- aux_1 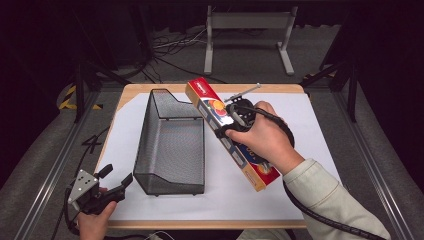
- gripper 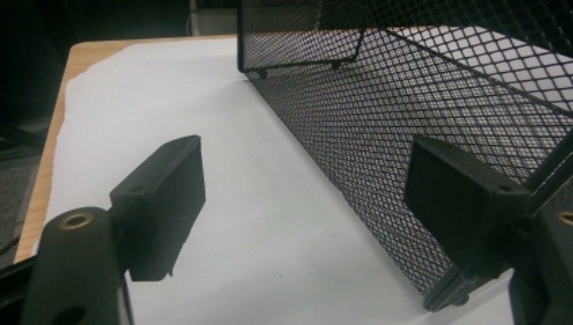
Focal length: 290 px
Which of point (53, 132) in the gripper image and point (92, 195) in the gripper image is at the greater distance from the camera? Point (53, 132) in the gripper image is the farther one.
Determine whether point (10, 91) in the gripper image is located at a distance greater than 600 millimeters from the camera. Yes
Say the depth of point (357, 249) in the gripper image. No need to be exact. 185 millimeters from the camera.
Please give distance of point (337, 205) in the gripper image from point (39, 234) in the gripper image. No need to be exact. Just about 193 millimeters.
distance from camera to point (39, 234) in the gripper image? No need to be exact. The depth is 181 millimeters.
